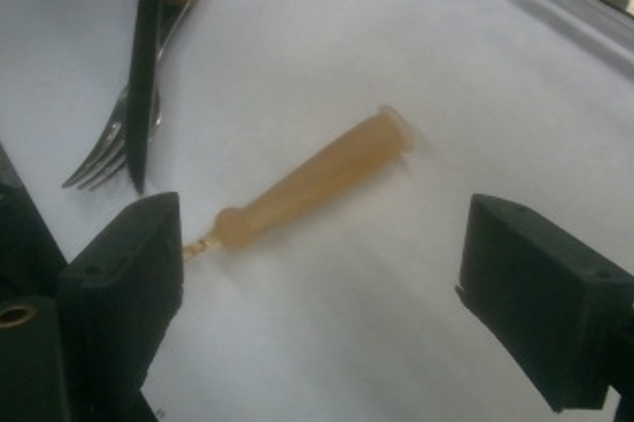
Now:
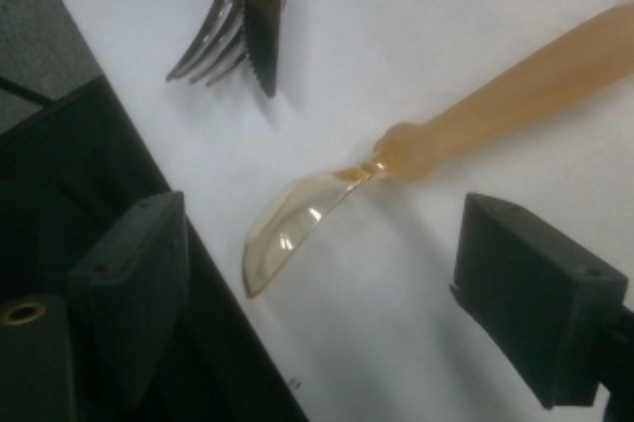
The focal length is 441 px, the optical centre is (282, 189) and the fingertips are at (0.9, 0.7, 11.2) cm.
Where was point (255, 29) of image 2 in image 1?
[131, 146]
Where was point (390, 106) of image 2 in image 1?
[231, 193]
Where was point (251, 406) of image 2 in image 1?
out of view
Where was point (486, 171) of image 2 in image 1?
[300, 236]
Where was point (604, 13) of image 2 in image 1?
[366, 119]
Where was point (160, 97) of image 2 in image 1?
[65, 201]
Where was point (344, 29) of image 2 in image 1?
[200, 139]
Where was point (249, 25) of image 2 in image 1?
[128, 144]
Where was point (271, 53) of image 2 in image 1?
[141, 163]
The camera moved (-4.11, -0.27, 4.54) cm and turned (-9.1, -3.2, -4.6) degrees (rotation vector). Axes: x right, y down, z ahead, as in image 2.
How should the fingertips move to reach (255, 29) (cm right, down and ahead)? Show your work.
In image 1: (131, 146)
Lens distortion: small
Corrected for the turn = (131, 146) rotated by (9.1, 3.2, 4.6) degrees = (161, 64)
Parallax in x = 161 − 255 = -94 px
Pixels from centre = 161 − 282 = -121 px
Depth = (focal length × move right − pixels from centre × move ahead) / parallax = (441 × (-4.11) − (-121) × 4.54) / (-94) = (-1812.51 − (-549.34)) / (-94) = -1263.17 / (-94) = 13.4 cm
Right of the camera = (x − centre x) × depth / focal length = (255 − 282) × 13.4 / 441 = -0.8 cm
Down from the camera = (y − centre y) × depth / focal length = (29 − 189) × 13.4 / 441 = -4.9 cm
Offset = (right, down, depth) − fingertips = (-0.8, -4.9, 13.4) − (0.9, 0.7, 11.2) = (-1.7, -5.6, 2.2) cm
If I closed now, would that point be between the fingertips? no
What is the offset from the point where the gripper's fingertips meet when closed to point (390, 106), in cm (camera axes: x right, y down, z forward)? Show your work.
In image 1: (231, 193)
Lens distortion: small
Corrected for the turn = (231, 193) rotated by (9.1, 3.2, 4.6) degrees = (258, 120)
Parallax in x = 258 − 390 = -132 px
Pixels from centre = 258 − 282 = -24 px
Depth = (focal length × move right − pixels from centre × move ahead) / parallax = (441 × (-4.11) − (-24) × 4.54) / (-132) = (-1812.51 − (-108.96)) / (-132) = -1703.55 / (-132) = 12.9 cm
Right of the camera = (x − centre x) × depth / focal length = (390 − 282) × 12.9 / 441 = 3.2 cm
Down from the camera = (y − centre y) × depth / focal length = (106 − 189) × 12.9 / 441 = -2.4 cm
Offset = (right, down, depth) − fingertips = (3.2, -2.4, 12.9) − (0.9, 0.7, 11.2) = (2.3, -3.1, 1.7) cm
If I closed now, would that point be between the fingertips? no
